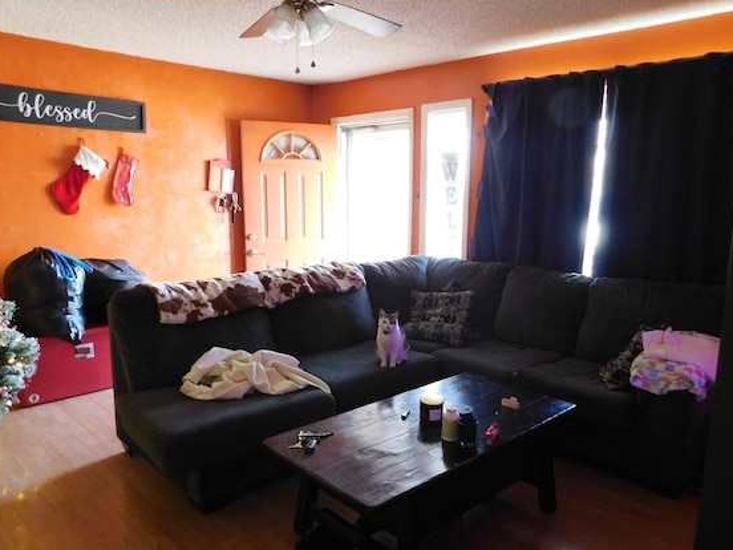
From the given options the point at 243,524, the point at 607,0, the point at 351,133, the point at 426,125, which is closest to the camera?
the point at 243,524

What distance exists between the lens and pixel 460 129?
4.33 meters

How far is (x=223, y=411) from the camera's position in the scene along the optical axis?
7.74 ft

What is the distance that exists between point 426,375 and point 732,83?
2290mm

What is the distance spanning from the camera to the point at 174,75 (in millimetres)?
4418

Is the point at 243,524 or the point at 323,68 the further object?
the point at 323,68

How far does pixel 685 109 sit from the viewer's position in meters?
2.97

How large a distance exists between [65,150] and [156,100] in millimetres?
805

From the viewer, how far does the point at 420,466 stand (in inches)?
71.5

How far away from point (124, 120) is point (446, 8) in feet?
8.57

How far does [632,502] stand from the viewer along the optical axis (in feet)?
7.91

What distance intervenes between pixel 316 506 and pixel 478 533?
27.1 inches

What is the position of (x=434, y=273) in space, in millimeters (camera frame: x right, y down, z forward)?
(519, -14, 4044)

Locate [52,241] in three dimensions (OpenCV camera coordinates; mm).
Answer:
(-2245, -240, 3927)

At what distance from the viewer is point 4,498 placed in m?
2.46

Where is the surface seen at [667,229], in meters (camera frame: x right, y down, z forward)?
(1.75, -0.27, 3.06)

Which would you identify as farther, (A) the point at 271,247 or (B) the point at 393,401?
(A) the point at 271,247

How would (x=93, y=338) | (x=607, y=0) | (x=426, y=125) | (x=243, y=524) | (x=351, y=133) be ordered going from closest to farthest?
(x=243, y=524) < (x=607, y=0) < (x=93, y=338) < (x=426, y=125) < (x=351, y=133)

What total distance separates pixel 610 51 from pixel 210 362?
303 centimetres

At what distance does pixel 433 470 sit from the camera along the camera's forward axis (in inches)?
70.3

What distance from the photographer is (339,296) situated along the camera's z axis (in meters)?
3.49

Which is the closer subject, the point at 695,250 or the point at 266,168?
the point at 695,250

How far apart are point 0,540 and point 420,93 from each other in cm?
392
